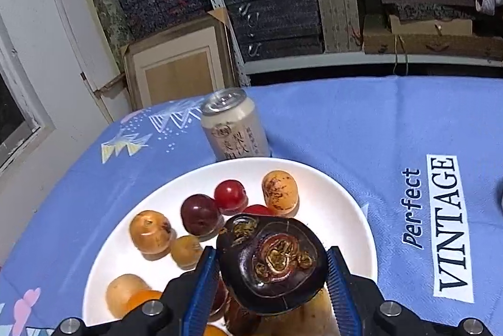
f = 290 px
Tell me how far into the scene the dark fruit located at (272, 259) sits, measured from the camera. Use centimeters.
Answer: 10.8 centimeters
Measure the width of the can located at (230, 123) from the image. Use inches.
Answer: 2.3 inches
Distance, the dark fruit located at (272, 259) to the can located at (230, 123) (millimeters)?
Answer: 209 millimeters
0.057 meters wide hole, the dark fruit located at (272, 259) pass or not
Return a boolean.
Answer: True
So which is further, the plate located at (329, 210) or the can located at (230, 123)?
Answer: The can
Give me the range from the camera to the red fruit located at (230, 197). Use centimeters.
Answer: 27.5 centimeters
